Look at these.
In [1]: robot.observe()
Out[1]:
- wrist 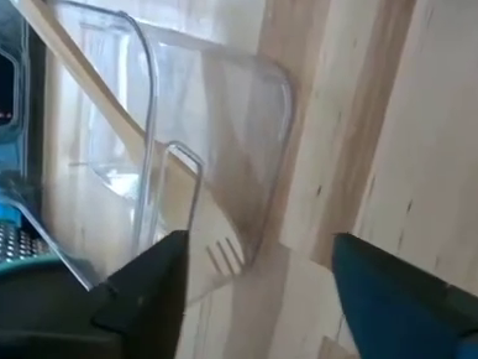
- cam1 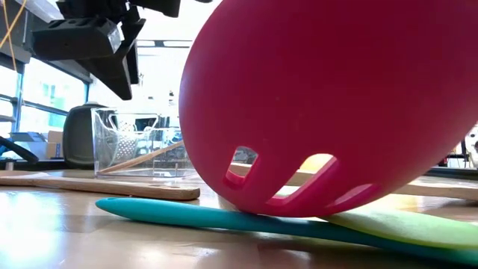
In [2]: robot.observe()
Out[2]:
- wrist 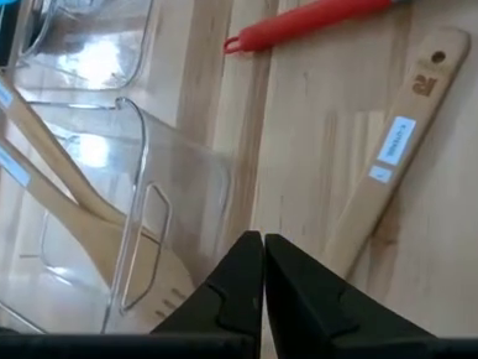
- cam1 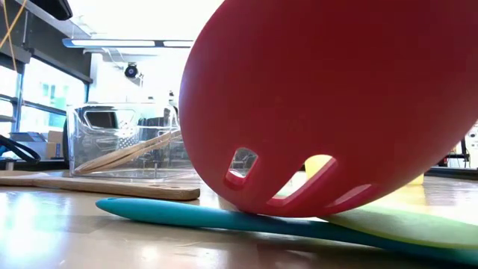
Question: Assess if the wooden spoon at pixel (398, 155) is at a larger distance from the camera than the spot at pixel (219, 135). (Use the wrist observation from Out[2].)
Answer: no

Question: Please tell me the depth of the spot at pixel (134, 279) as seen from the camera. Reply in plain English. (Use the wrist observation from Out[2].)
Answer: Judging by eye, the spot at pixel (134, 279) is 11.7 in from the camera.

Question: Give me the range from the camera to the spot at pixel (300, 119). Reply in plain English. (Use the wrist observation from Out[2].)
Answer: From the lens, the spot at pixel (300, 119) is about 11.6 in away.

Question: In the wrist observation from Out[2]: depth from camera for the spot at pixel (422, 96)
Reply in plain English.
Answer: Seen from the camera, the spot at pixel (422, 96) lies at a depth of 9.7 in.

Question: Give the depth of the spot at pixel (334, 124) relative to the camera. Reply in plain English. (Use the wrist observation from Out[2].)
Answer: From where the picture was taken, the spot at pixel (334, 124) is about 11.1 in away.

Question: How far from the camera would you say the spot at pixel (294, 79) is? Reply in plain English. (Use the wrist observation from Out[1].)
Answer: The camera sees the spot at pixel (294, 79) at a depth of 9.1 in.

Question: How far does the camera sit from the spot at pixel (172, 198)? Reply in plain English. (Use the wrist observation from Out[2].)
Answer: The camera is separated from the spot at pixel (172, 198) by 13.6 in.

